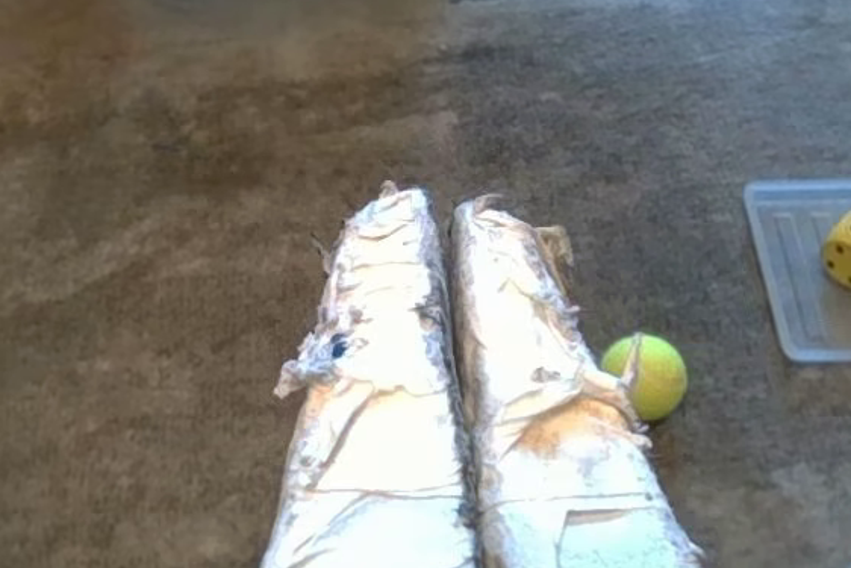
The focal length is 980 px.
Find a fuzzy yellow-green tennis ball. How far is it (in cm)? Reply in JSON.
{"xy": [660, 383], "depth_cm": 72.4}
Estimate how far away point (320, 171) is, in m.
0.93
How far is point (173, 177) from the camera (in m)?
0.93
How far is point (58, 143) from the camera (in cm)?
96.7
